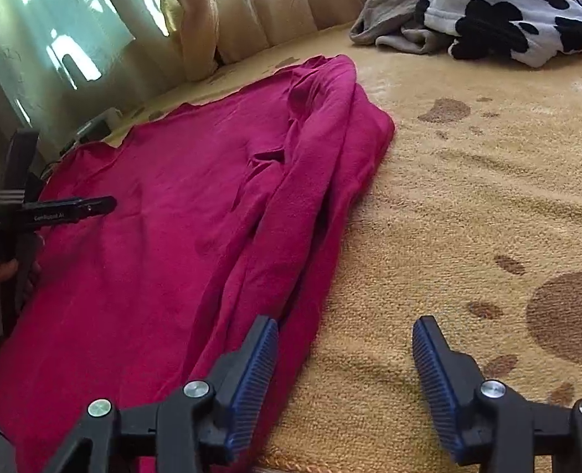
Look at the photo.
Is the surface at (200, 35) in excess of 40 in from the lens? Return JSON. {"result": false}
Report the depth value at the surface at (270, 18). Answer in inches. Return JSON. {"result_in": 21.1}
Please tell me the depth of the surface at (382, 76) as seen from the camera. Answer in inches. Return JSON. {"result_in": 12.2}
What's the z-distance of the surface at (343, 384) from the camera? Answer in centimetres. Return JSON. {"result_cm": 12.2}
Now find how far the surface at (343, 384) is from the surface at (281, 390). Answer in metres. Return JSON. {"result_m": 0.025}
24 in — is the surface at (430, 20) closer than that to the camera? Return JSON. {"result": true}
